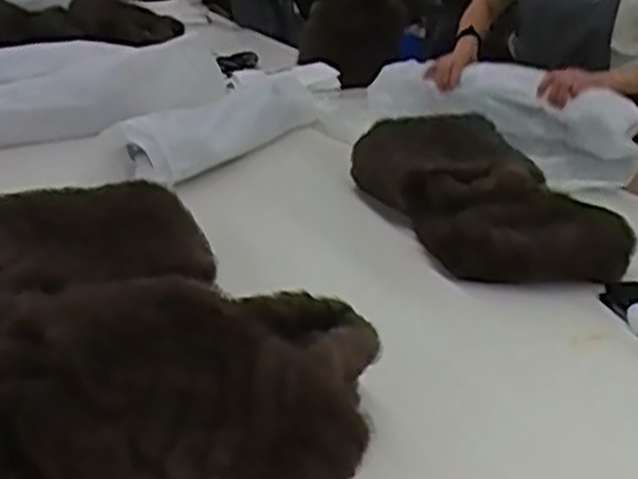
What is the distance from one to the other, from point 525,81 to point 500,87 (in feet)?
0.15

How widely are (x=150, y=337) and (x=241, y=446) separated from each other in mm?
138

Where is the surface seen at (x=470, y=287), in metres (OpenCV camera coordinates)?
(0.210, 0.067, 1.106)

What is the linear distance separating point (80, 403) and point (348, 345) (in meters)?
0.28

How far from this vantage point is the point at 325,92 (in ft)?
6.19

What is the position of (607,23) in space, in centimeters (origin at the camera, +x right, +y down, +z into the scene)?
(54.7, -40.8, 154.8)

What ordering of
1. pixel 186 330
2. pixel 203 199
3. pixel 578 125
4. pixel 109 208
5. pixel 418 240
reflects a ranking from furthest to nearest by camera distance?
pixel 578 125 → pixel 203 199 → pixel 418 240 → pixel 109 208 → pixel 186 330

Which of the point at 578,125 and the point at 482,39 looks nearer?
the point at 578,125

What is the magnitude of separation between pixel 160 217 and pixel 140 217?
0.085ft

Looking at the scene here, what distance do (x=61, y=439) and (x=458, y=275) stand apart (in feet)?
2.15

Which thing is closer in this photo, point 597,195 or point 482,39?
point 597,195

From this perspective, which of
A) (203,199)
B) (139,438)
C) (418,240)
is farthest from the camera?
(203,199)

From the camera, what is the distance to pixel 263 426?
0.63 meters

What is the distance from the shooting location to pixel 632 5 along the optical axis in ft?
5.00

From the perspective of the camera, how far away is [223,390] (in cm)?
65.4

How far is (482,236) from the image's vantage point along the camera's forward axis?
109.4 cm

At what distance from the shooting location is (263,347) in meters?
0.74

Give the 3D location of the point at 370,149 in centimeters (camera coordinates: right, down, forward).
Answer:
(8.8, -15.3, 137.1)

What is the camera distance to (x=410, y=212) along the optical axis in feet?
4.22

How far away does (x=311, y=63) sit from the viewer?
1916 millimetres

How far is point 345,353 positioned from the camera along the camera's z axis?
0.76 m

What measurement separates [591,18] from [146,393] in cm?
127.2

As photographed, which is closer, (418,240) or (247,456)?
(247,456)
